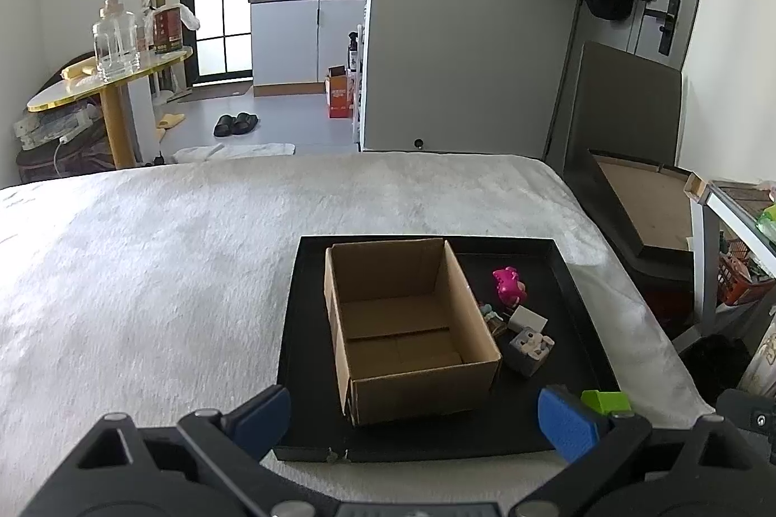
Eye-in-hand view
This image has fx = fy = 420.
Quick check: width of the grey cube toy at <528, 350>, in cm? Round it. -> Approximately 5cm
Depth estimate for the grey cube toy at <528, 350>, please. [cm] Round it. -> Approximately 48cm
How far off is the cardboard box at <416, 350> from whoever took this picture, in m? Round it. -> Approximately 0.50m
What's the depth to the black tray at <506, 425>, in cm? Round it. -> Approximately 44cm
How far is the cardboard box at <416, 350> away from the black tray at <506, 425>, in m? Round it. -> Approximately 0.14m
